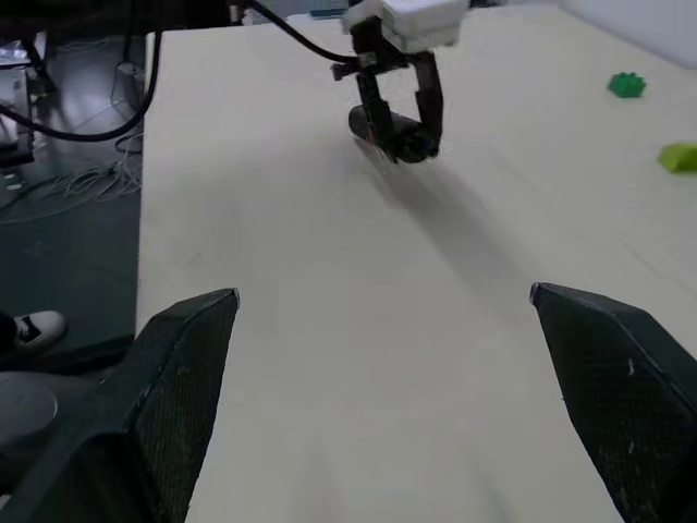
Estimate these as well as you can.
is pixel (450, 194) closer than 90 cm to the camera
Yes or no?
yes
Estimate the camera's range to the screwdriver near (396, 136).
I'd say 34 cm.
Find the depth of pixel (17, 332).
Pixel (17, 332) sits about 99 cm away.
